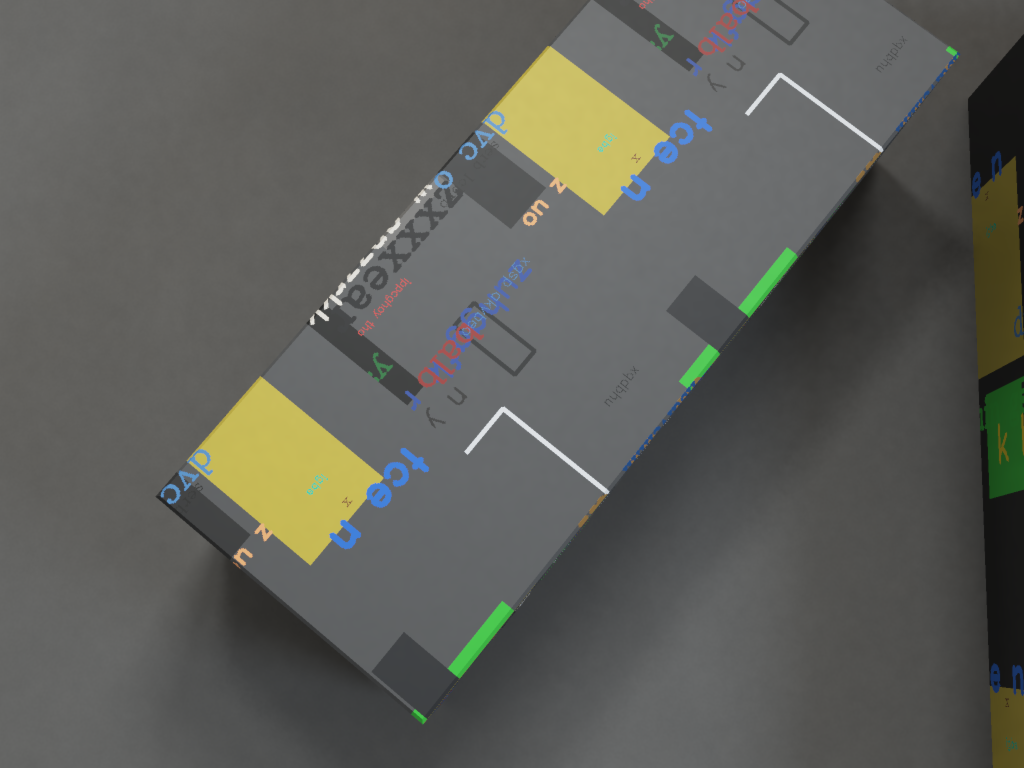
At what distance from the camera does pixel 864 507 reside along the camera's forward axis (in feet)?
1.12

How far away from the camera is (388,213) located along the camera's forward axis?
35.7cm

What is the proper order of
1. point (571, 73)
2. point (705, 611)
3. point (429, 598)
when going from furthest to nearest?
point (705, 611) > point (571, 73) > point (429, 598)

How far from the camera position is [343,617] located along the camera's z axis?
0.27 m

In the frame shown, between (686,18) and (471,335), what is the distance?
3.55 inches

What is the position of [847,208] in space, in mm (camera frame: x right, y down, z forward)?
(95, -49, 357)

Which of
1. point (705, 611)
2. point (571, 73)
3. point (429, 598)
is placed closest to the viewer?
point (429, 598)

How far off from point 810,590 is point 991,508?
0.05 m

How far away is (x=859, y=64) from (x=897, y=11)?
0.02 m

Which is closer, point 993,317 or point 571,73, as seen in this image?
point 571,73

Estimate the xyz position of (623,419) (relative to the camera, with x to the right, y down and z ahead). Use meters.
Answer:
(0.024, 0.008, 0.276)

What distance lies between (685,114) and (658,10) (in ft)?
0.09

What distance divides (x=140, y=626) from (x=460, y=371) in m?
0.12

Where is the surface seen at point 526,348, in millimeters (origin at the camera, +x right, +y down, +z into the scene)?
(3, -8, 279)

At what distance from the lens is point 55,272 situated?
35.3 cm

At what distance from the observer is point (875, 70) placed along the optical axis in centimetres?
29.1

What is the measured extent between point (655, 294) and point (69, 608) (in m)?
0.18

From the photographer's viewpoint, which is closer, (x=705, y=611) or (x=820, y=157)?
(x=820, y=157)

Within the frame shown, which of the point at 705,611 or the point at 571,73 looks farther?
the point at 705,611

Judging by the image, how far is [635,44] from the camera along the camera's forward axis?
0.959ft

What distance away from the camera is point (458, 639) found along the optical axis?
267 mm

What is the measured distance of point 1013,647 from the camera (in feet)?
1.04

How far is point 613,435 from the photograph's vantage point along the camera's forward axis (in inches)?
10.83
